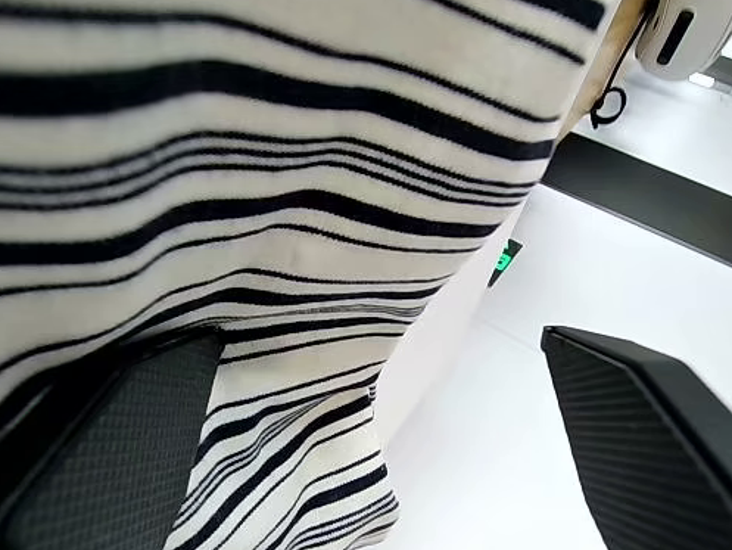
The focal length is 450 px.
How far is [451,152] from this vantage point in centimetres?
9.2

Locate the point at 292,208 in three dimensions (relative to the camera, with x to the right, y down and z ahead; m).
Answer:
(-0.014, -0.013, 0.091)

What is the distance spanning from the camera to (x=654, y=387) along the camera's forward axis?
0.206 feet

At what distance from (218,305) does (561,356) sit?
0.232 feet

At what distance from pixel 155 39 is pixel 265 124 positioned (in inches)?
0.72

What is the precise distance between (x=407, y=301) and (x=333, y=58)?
0.064m

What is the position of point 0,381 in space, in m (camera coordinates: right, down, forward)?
(-0.054, 0.016, 0.068)

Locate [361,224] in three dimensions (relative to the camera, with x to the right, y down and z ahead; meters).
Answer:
(-0.001, -0.011, 0.098)

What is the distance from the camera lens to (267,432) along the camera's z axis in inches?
5.03

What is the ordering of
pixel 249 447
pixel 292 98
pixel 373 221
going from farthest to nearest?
pixel 249 447, pixel 373 221, pixel 292 98

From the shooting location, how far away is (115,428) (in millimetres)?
64

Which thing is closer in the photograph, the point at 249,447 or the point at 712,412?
the point at 712,412

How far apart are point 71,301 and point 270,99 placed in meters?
0.044

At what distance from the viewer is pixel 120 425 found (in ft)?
0.212

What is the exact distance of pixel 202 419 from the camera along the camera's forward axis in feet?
0.297

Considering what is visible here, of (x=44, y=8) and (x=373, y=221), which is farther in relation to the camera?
(x=373, y=221)

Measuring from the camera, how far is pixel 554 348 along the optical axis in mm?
89

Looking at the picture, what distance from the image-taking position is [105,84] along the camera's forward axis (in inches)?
2.51

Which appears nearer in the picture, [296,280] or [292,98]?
[292,98]

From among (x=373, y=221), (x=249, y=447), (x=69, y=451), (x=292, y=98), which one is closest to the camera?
(x=69, y=451)

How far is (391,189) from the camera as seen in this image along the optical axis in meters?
0.094

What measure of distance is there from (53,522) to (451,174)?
0.086 metres

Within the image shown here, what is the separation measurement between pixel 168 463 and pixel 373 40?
0.079 meters
